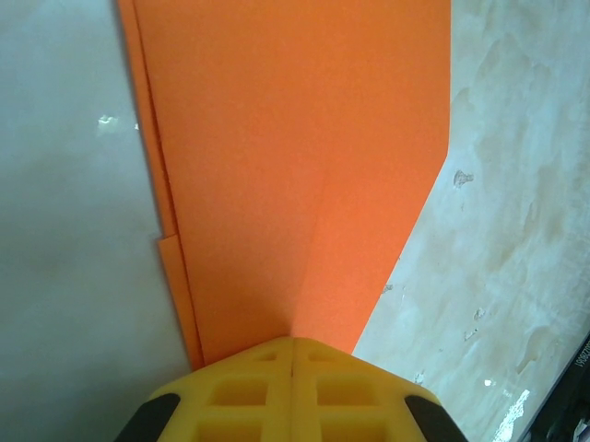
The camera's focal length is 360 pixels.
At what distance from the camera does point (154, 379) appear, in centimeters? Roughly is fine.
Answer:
7
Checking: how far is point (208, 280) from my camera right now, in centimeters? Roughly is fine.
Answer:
7
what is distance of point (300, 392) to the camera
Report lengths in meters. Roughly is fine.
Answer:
0.06
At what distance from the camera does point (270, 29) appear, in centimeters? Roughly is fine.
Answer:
7
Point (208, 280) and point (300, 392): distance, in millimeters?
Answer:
28
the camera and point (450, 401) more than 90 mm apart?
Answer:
yes
